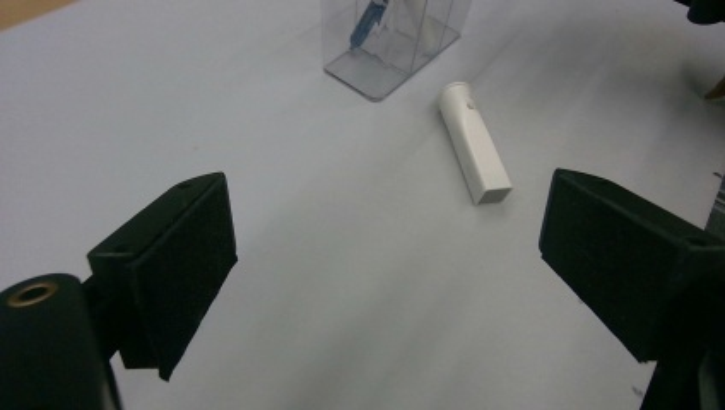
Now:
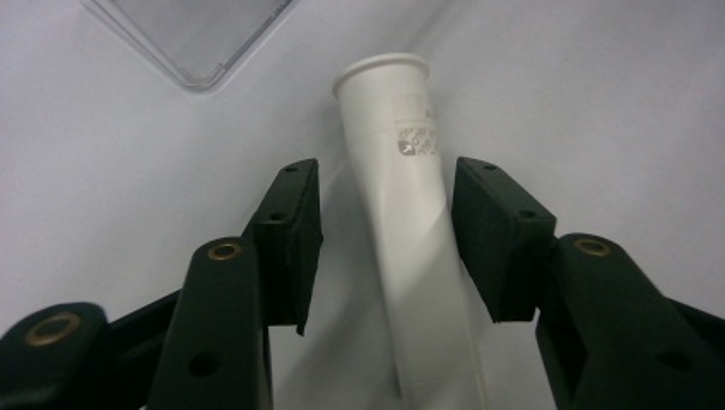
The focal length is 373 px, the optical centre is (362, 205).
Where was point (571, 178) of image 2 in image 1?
[530, 139]
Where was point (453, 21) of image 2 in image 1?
[474, 88]
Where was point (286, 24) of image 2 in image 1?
[407, 84]
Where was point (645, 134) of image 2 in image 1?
[556, 126]
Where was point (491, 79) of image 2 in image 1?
[492, 106]
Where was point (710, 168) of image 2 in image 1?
[583, 139]
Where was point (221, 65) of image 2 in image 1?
[384, 94]
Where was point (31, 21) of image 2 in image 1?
[300, 76]
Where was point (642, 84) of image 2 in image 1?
[551, 111]
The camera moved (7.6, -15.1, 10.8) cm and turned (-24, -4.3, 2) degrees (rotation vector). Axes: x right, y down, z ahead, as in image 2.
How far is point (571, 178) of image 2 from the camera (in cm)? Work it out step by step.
In image 1: (530, 139)
Lens distortion: small
With the camera's turn undone = (530, 139) rotated by (24, 4.3, -2) degrees = (597, -63)
Parallax in y = -63 - 178 = -241 px
Pixels from centre = -63 - 205 = -268 px
Depth = (focal length * move down - pixels from centre * move ahead) / parallax = (373 * (-15.1) - (-268) * 10.8) / (-241) = (-5632.3 - (-2894.4)) / (-241) = -2737.9 / (-241) = 11.4 cm
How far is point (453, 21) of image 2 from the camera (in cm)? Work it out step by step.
In image 1: (474, 88)
Lens distortion: small
With the camera's turn undone = (474, 88) rotated by (24, 4.3, -2) degrees = (534, -138)
Parallax in y = -138 - 21 = -159 px
Pixels from centre = -138 - 205 = -343 px
Depth = (focal length * move down - pixels from centre * move ahead) / parallax = (373 * (-15.1) - (-343) * 10.8) / (-159) = (-5632.3 - (-3704.4)) / (-159) = -1927.9 / (-159) = 12.1 cm
